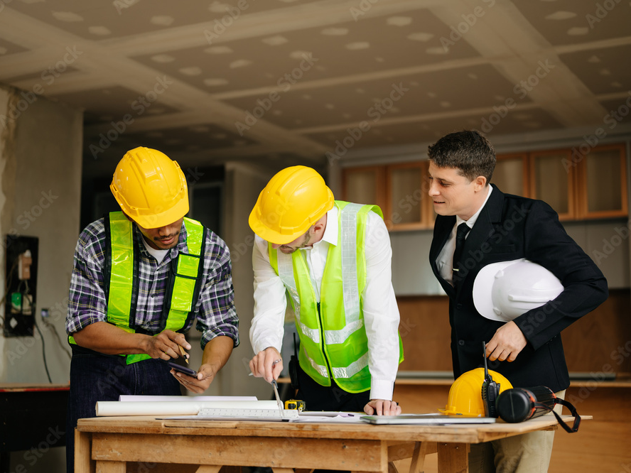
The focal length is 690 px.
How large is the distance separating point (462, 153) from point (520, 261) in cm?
36

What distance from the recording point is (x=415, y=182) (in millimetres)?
6392

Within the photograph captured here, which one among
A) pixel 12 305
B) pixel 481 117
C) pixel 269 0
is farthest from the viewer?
pixel 481 117

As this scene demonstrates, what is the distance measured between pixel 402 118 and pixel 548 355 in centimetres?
372

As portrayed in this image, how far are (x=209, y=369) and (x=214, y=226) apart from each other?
16.9 feet

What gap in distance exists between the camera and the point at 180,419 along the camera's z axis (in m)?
1.81

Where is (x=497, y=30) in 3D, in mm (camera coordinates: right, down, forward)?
(1032, -1169, 3893)

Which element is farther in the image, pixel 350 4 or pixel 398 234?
pixel 398 234

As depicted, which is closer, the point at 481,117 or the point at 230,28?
the point at 230,28

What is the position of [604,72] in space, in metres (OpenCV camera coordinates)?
(1.90, -1.08, 4.51)

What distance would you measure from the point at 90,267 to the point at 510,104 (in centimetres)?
381

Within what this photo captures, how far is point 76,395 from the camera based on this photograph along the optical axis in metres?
2.25

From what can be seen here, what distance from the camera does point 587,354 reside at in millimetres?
5973

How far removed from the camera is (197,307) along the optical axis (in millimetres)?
2429

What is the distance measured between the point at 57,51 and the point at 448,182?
2967 mm

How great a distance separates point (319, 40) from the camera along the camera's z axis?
13.1 ft

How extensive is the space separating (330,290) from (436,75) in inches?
110

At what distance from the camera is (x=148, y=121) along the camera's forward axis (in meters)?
5.53

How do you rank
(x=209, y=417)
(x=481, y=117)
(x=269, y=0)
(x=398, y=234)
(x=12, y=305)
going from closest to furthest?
1. (x=209, y=417)
2. (x=269, y=0)
3. (x=12, y=305)
4. (x=481, y=117)
5. (x=398, y=234)

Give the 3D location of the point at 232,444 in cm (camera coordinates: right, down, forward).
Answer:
(-20, 51, 167)

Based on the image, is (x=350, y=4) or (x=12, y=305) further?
(x=12, y=305)

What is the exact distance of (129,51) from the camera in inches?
162

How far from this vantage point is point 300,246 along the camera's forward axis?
2153 mm
